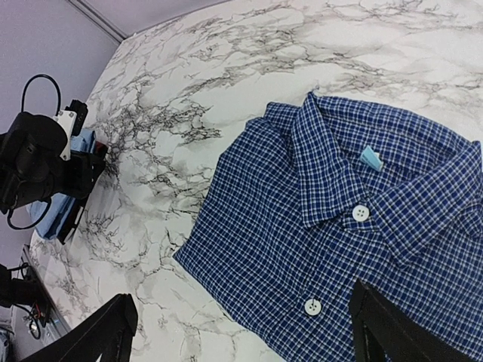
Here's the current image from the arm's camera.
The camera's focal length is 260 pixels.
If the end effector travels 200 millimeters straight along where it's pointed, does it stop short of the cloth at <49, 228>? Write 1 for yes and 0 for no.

1

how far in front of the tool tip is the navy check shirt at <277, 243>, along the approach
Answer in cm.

9.4 centimeters.

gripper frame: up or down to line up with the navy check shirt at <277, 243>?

Down.

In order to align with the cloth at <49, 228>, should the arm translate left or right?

Left.

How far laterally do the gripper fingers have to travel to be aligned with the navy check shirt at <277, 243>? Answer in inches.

1.3 inches to the right.

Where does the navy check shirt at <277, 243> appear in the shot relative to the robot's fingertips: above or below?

Above.

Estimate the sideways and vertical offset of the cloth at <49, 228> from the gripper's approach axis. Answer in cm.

33.8 centimeters to the left, 16.1 centimeters down.

